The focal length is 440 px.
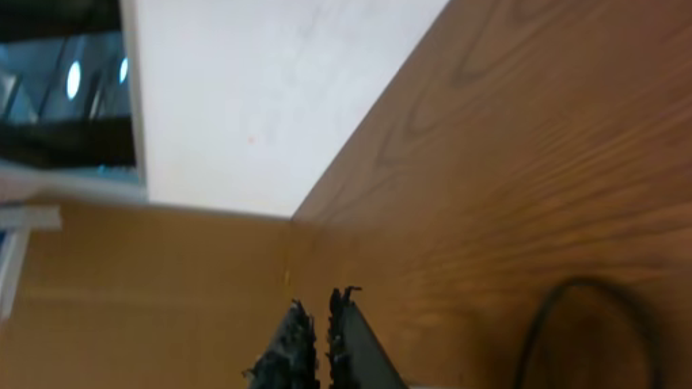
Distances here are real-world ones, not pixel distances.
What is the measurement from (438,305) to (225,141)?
1.609ft

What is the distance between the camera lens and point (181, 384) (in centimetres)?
88.1

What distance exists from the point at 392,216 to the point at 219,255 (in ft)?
1.854

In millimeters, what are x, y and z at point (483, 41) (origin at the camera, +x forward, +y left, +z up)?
(440, -134, 151)

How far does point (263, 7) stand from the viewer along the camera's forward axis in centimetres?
50.6

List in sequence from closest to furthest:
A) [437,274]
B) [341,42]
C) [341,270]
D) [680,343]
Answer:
[680,343]
[437,274]
[341,42]
[341,270]

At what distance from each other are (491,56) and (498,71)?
0.068ft

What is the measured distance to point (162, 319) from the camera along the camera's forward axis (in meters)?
0.912

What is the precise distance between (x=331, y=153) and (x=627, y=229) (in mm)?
589

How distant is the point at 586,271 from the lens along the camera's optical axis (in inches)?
12.10

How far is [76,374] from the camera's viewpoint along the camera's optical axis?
0.819 m

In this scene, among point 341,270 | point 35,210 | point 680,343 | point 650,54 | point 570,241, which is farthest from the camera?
point 35,210

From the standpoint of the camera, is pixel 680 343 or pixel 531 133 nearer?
pixel 680 343

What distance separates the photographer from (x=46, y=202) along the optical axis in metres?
0.914

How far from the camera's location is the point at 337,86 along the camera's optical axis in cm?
64.8

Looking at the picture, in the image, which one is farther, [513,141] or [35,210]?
[35,210]

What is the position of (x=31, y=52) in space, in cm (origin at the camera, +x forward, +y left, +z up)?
(61.6, 47.6, 21.6)

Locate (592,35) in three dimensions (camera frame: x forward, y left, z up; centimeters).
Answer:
(32.2, -17.4, 11.3)

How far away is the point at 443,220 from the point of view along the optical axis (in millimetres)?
475

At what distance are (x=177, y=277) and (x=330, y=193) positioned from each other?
41.1 centimetres

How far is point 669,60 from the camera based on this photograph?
27.0cm

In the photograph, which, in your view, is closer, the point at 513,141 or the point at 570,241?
the point at 570,241

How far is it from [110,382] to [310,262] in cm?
45.8
